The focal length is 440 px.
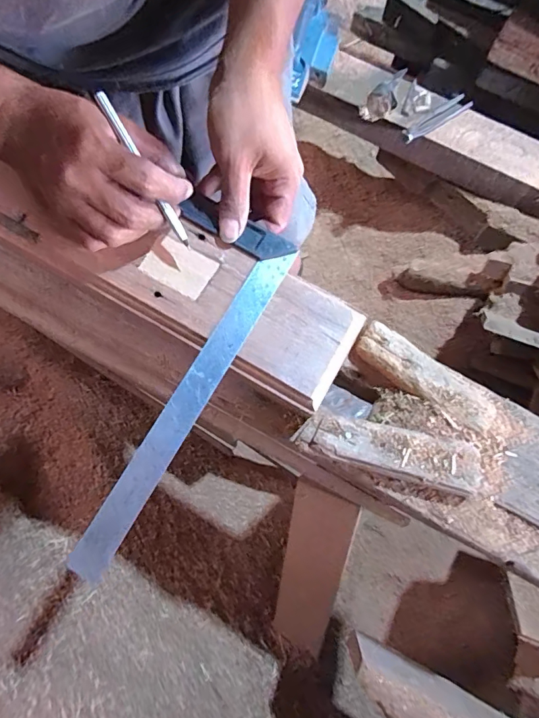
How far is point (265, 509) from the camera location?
906 mm

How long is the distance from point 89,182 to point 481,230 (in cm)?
100.1

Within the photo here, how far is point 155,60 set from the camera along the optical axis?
1.347 ft

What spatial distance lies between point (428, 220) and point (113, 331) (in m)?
1.025

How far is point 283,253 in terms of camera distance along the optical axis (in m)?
0.370

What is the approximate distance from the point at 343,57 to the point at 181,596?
1.197 m

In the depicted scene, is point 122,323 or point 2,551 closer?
point 122,323

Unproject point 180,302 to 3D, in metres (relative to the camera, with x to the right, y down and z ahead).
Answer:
(-0.073, -0.047, 0.362)

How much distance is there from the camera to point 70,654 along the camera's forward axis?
58.0 cm

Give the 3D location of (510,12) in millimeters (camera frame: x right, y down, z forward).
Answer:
(564, -811, 1024)

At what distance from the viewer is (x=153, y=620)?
658 mm

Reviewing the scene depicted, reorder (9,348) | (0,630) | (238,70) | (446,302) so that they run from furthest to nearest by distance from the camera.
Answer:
1. (446,302)
2. (9,348)
3. (0,630)
4. (238,70)

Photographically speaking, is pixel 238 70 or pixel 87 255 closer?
pixel 238 70

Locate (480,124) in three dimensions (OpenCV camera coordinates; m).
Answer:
(0.489, -0.544, 1.016)

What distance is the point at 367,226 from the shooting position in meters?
1.271

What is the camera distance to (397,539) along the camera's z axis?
86.6 centimetres

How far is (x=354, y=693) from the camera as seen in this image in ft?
2.515

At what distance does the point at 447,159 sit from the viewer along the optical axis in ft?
3.289

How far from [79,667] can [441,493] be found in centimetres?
52.6

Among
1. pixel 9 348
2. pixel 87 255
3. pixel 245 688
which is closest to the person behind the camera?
pixel 87 255

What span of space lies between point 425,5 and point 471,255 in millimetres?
648

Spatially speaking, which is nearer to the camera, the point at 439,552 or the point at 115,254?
the point at 115,254

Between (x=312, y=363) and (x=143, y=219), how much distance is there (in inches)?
6.76
